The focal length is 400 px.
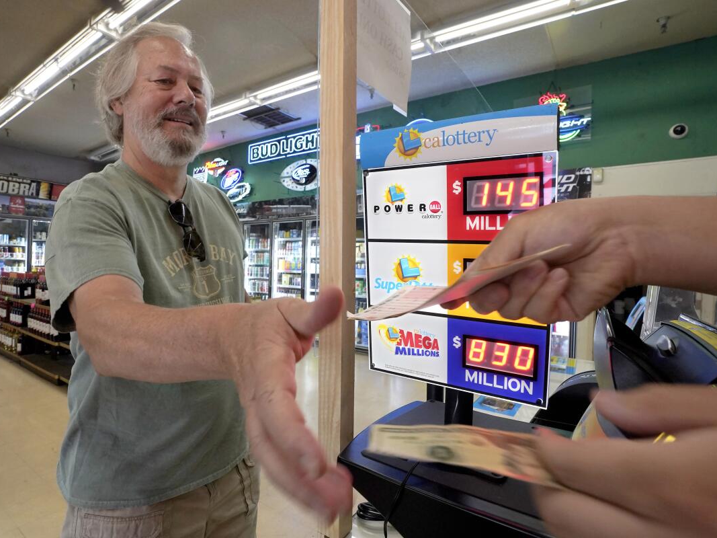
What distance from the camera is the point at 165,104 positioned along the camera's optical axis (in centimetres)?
126

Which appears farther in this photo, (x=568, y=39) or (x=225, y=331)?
(x=568, y=39)

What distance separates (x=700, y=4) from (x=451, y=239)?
15.7 ft

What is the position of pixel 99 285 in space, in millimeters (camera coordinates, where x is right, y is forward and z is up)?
(-505, 778, -32)

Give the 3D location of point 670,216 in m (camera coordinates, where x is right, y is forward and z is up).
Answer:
(0.57, 0.72, 0.10)

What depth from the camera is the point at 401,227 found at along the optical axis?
1123 mm

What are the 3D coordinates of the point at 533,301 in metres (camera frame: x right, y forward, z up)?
(0.35, 0.78, -0.06)

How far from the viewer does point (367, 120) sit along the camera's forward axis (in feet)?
5.23

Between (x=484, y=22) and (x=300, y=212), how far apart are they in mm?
4474

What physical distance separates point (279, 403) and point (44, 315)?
6.63m

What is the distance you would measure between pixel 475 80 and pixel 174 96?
5.00 metres

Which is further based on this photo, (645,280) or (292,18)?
(292,18)

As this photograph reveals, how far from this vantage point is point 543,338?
3.14 feet

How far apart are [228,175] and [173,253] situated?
8328 mm

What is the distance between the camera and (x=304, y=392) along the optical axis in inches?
180

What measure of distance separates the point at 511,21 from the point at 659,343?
12.9 feet

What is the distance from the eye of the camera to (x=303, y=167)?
24.5 ft

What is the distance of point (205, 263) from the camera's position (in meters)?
1.21

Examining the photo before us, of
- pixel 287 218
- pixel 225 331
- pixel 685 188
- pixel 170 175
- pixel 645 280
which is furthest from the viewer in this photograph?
pixel 287 218

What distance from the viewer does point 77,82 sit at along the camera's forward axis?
19.2 ft

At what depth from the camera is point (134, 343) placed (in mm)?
615

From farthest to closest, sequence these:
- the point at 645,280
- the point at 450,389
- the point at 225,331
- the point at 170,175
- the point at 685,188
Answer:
the point at 685,188 → the point at 170,175 → the point at 450,389 → the point at 645,280 → the point at 225,331

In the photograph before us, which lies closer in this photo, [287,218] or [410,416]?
[410,416]
